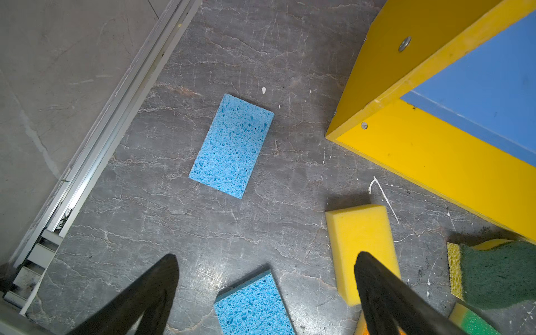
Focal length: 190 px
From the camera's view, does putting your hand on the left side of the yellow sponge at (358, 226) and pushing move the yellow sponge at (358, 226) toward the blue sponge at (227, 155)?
No.
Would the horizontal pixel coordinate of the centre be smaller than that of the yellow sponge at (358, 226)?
Yes.
